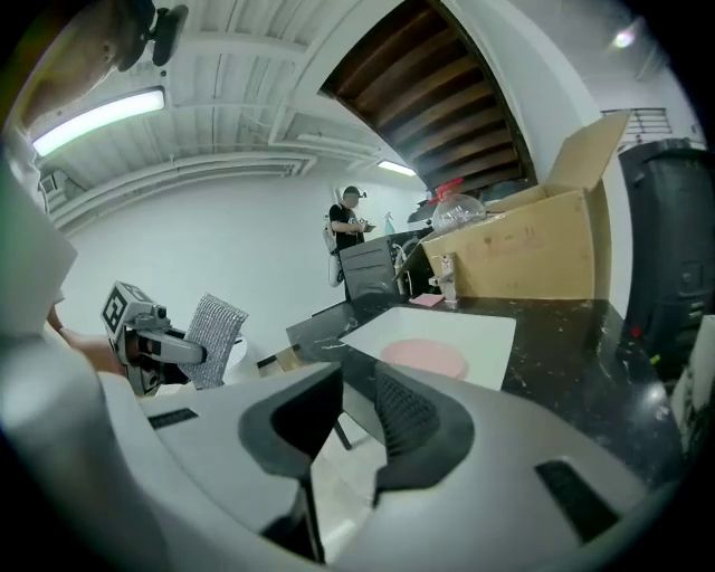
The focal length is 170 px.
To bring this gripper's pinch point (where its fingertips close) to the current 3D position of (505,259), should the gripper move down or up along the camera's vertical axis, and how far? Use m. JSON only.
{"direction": "up", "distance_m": 0.119}

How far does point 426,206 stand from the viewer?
143.9cm

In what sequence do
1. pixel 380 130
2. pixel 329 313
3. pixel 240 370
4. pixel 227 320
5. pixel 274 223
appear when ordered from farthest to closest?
pixel 274 223 > pixel 380 130 > pixel 240 370 > pixel 329 313 > pixel 227 320

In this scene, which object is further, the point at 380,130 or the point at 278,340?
the point at 278,340

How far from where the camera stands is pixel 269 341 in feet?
6.685

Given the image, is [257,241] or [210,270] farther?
[257,241]

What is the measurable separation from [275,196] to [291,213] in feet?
1.158

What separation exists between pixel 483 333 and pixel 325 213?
2.714 meters

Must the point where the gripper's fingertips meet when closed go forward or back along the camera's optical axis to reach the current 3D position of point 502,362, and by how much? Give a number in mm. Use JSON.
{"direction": "forward", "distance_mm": 125}

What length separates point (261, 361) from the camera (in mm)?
1899

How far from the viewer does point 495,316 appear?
0.376 meters

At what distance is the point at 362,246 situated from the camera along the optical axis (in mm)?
1074

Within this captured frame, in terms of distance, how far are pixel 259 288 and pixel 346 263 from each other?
1430 mm

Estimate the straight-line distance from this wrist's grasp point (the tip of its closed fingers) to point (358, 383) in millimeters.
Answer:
232

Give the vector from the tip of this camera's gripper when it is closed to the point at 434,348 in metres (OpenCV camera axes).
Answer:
(0.182, 0.101, 0.252)

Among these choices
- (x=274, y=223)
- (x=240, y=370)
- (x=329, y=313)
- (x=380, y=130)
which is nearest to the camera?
(x=329, y=313)

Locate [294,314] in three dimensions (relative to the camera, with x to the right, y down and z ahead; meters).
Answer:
(-0.908, 0.457, 2.260)

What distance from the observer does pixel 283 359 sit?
1.861 meters

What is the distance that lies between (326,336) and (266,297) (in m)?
1.889

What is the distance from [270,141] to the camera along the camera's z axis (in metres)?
1.428

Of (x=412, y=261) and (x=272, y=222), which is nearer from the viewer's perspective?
(x=412, y=261)

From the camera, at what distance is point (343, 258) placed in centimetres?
127.7

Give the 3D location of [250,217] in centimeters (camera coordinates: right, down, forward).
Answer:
(-144.8, -86.8, 195.0)

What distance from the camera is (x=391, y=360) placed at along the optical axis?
0.352 meters

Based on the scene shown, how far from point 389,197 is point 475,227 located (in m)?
3.440

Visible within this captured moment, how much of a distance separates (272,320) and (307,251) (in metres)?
1.092

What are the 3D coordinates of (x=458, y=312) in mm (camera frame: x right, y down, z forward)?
(312, 95, 479)
